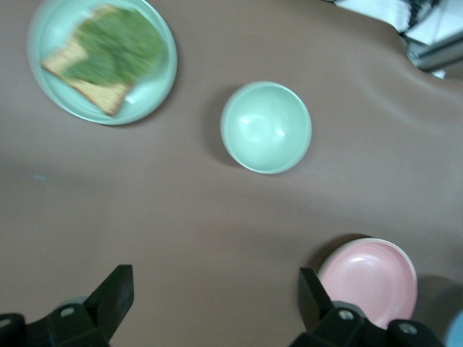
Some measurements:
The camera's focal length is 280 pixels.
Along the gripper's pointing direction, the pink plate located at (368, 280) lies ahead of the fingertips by 33.1 cm.
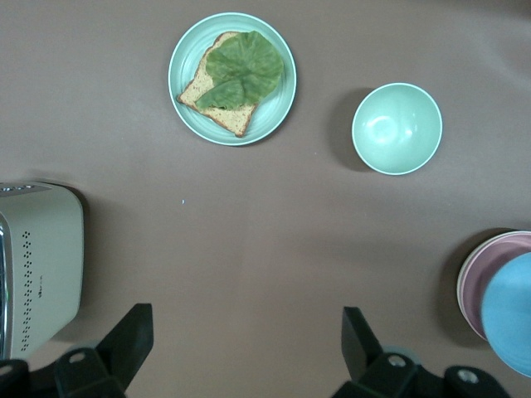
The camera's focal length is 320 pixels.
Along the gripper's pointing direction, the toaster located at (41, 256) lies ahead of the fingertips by 27.3 cm.
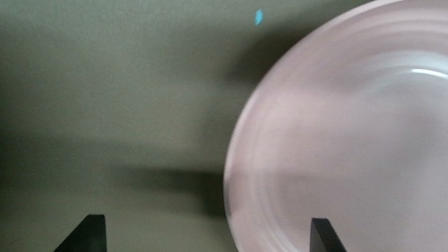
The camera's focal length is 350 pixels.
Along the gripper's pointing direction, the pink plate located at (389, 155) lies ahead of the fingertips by 3.9 cm.
